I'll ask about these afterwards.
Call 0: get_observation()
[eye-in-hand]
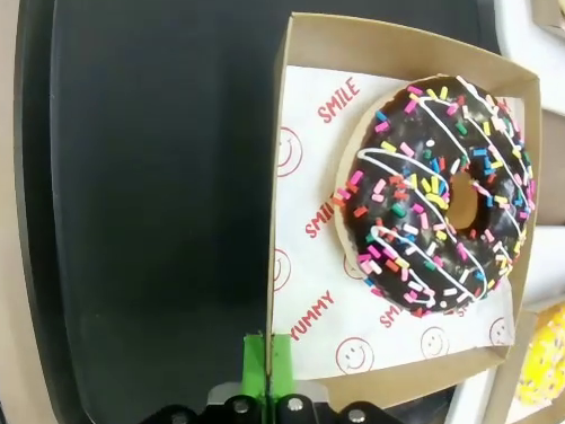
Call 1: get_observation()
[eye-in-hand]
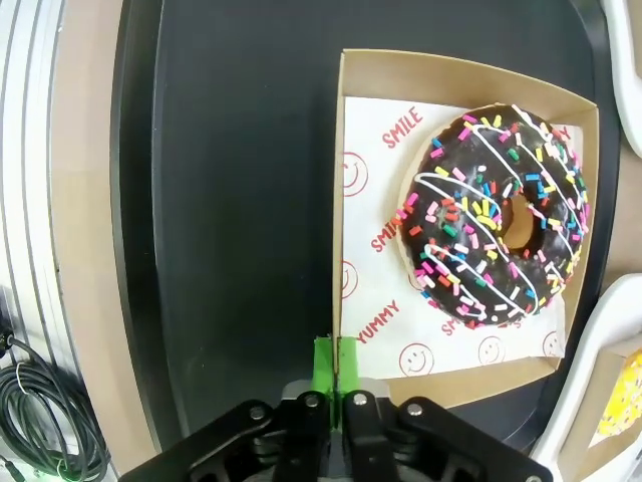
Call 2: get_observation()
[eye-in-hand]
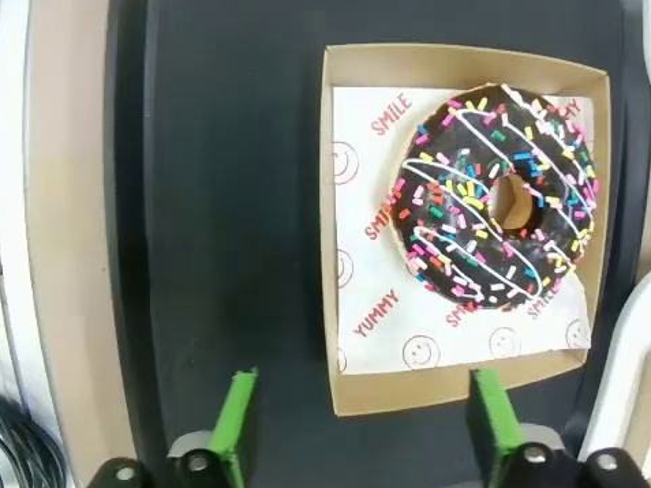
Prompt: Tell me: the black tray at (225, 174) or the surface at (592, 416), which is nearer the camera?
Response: black tray at (225, 174)

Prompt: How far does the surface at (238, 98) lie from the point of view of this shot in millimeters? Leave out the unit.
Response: 182

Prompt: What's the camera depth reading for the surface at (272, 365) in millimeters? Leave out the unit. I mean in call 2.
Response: 208

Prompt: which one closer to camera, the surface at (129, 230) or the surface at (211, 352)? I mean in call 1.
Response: surface at (129, 230)

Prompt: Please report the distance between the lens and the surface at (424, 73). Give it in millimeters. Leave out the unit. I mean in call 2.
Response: 179

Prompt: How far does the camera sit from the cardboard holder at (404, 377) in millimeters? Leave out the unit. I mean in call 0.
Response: 167

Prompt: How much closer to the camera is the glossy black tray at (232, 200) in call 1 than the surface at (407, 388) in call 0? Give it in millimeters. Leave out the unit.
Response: 26

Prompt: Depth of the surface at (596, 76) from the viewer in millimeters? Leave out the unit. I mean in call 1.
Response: 135

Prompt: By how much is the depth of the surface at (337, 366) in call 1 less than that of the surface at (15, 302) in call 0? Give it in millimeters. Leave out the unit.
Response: 47

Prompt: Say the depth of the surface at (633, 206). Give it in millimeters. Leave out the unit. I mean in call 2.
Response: 210

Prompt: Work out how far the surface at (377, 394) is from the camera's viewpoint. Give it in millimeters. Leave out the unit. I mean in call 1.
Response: 105

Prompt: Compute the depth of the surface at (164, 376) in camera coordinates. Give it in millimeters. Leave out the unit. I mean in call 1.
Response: 155

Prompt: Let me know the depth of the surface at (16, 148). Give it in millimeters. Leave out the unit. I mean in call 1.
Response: 242

